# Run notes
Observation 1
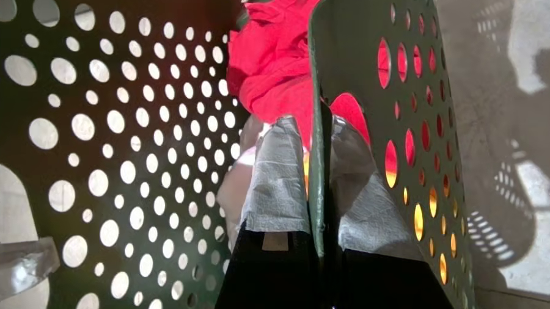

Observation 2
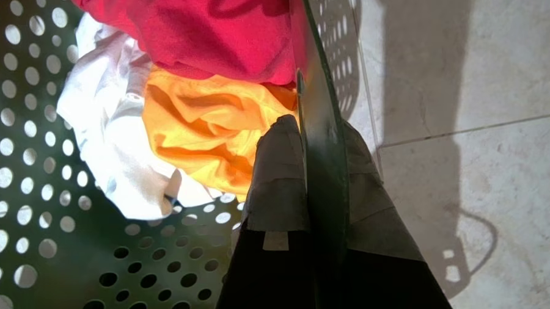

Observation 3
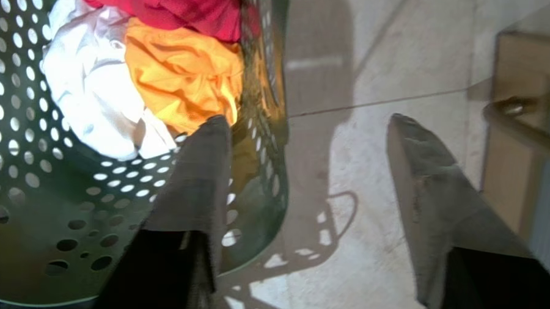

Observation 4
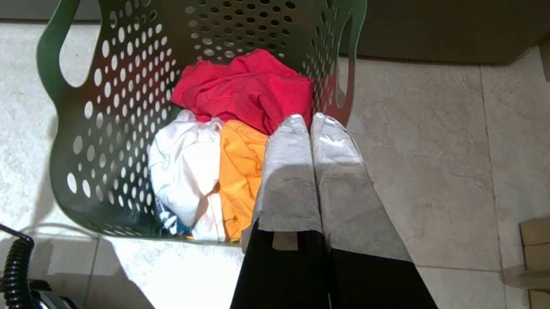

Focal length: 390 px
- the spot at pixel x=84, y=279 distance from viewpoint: 647 mm
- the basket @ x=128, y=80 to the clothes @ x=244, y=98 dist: 161 mm
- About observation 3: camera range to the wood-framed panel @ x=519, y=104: 573 mm
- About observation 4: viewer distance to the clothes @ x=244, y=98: 571 mm
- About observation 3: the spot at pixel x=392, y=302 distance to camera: 809 mm
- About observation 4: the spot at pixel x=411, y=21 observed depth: 636 mm
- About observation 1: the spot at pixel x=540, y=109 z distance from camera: 575 mm
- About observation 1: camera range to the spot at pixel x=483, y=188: 630 mm
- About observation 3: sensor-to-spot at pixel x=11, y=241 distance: 361 mm
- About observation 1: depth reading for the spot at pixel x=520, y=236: 617 mm
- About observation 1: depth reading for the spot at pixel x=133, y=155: 272 mm
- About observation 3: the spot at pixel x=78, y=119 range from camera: 463 mm
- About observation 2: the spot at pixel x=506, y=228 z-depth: 537 mm
